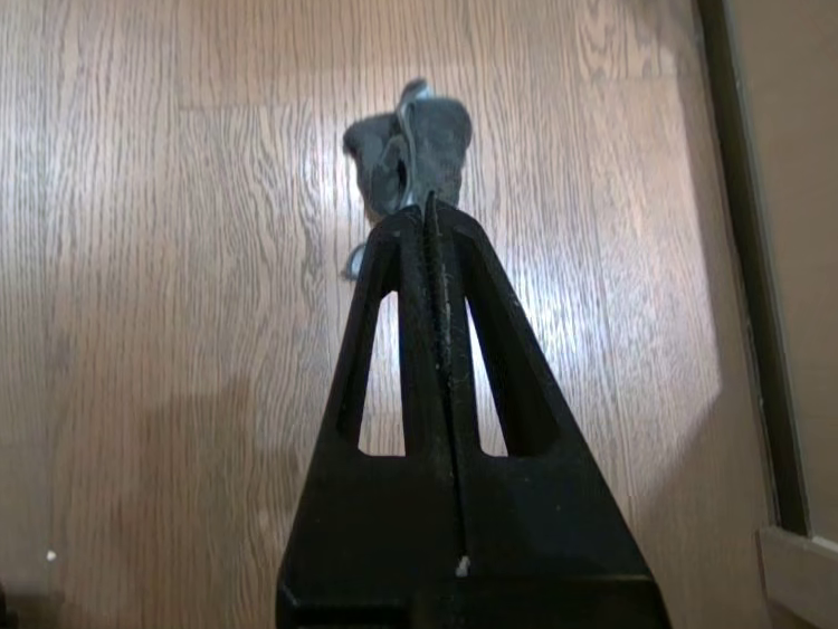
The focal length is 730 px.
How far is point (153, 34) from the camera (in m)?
0.69
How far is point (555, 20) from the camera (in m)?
0.70
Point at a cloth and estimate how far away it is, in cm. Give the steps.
Location: (421, 145)
Endpoints: (356, 170), (472, 128)
Apparent span = √((472 − 356)² + (170 − 128)²) = 123 px
True span ≈ 11.1 cm
Depth = focal length × true span ÷ apparent span = 730 × 11.1 ÷ 123 = 65.9 cm
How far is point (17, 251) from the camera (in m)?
0.65
